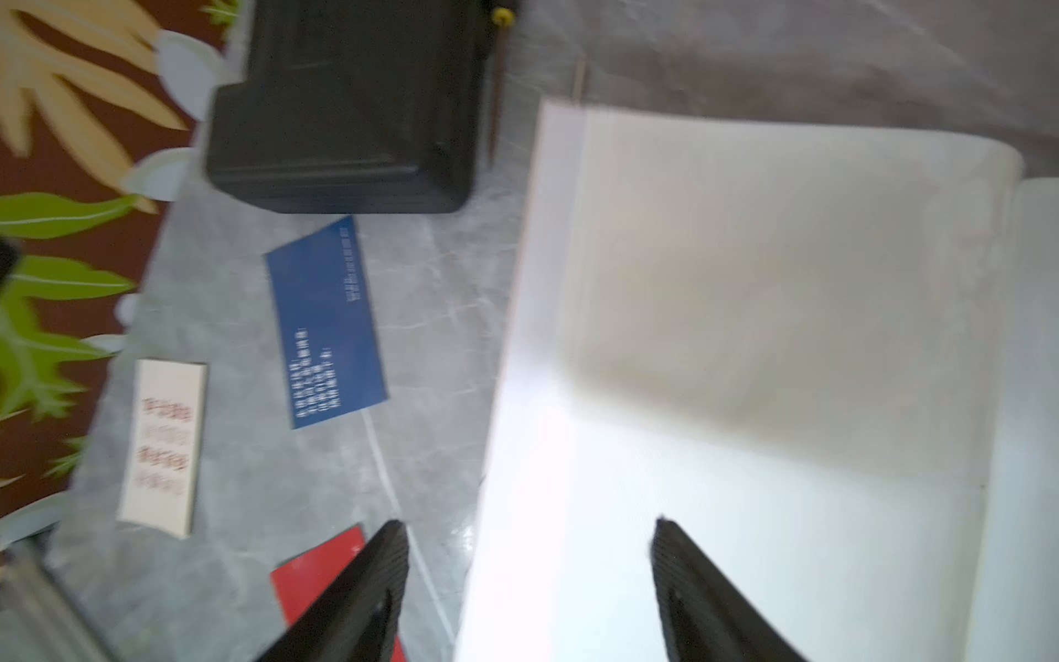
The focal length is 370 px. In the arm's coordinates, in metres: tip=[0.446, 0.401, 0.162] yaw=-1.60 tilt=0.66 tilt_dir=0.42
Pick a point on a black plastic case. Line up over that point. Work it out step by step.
Black plastic case: at (343, 129)
Spot straight below the gripper: (604, 447)
Error right in the picture: about -0.142 m
Error up in the picture: about 0.178 m
Picture right, in the arm's axes = (cos(yaw), sin(yaw)) = (cos(-1.60), sin(-1.60)) = (-0.029, -1.000)
Picture up, in the arm's axes = (-sin(yaw), cos(yaw)) = (1.000, -0.029)
Move = error right * picture right + error up * picture up = -0.142 * (-0.029, -1.000) + 0.178 * (1.000, -0.029) = (0.182, 0.137) m
Target = tip + move = (0.446, 0.401) + (0.182, 0.137) = (0.628, 0.538) m
Length of the move = sqrt(0.182^2 + 0.137^2) = 0.228 m
Lined up already (within 0.02 m)? 0.228 >= 0.02, so no
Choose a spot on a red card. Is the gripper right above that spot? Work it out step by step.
Red card: at (310, 571)
Spot straight below the gripper: (604, 447)
Error right in the picture: about -0.226 m
Error up in the picture: about -0.101 m
Picture right, in the arm's axes = (cos(yaw), sin(yaw)) = (cos(-1.60), sin(-1.60)) = (-0.029, -1.000)
Picture up, in the arm's axes = (-sin(yaw), cos(yaw)) = (1.000, -0.029)
Move = error right * picture right + error up * picture up = -0.226 * (-0.029, -1.000) + (-0.101) * (1.000, -0.029) = (-0.094, 0.229) m
Target = tip + move = (0.446, 0.401) + (-0.094, 0.229) = (0.352, 0.630) m
Length of the move = sqrt((-0.094)^2 + 0.229^2) = 0.248 m
Lined up (within 0.02 m)? 0.248 >= 0.02, so no
